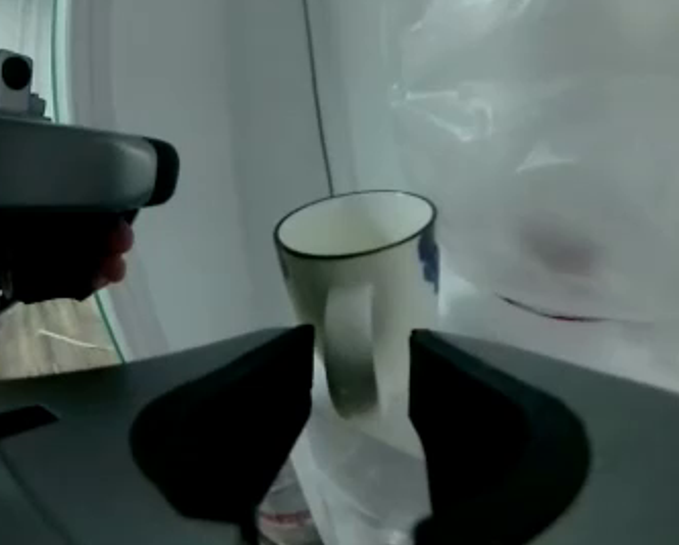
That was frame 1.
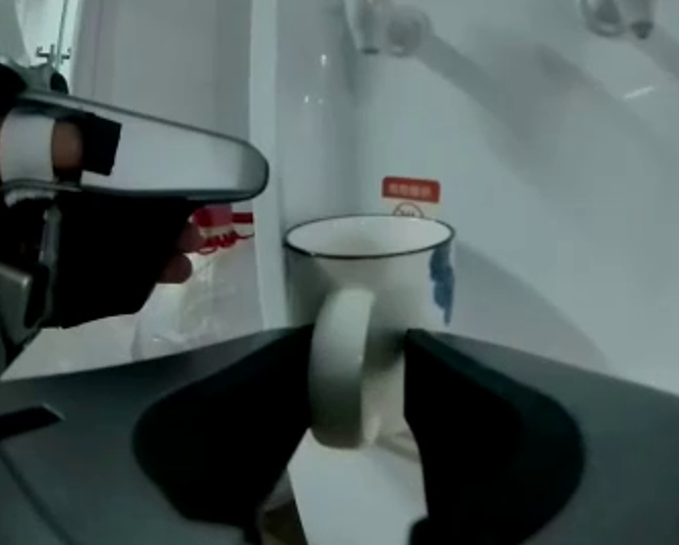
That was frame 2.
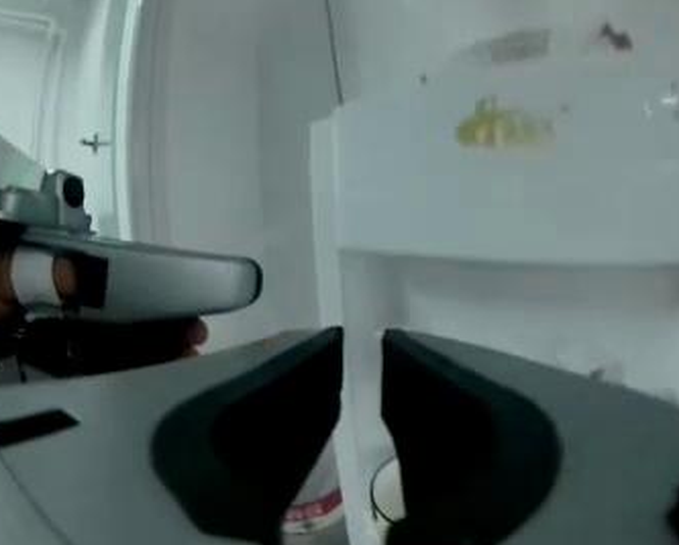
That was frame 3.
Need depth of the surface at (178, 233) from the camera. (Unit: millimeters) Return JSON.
{"estimate_mm": 579}
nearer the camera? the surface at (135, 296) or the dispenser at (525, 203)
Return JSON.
{"estimate": "surface at (135, 296)"}
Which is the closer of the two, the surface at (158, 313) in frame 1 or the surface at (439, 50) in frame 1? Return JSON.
{"estimate": "surface at (439, 50) in frame 1"}
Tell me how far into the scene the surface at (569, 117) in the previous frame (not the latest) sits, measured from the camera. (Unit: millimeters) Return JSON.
{"estimate_mm": 106}
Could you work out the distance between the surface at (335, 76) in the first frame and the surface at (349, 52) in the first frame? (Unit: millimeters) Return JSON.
{"estimate_mm": 40}
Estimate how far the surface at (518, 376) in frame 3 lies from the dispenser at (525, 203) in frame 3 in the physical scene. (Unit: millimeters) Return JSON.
{"estimate_mm": 103}
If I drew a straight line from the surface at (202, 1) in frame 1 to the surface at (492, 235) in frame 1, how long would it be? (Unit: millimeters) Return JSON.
{"estimate_mm": 651}
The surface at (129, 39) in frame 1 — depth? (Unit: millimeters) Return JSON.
{"estimate_mm": 363}
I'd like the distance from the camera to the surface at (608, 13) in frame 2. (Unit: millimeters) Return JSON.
{"estimate_mm": 74}
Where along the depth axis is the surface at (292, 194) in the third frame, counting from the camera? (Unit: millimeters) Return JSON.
{"estimate_mm": 625}
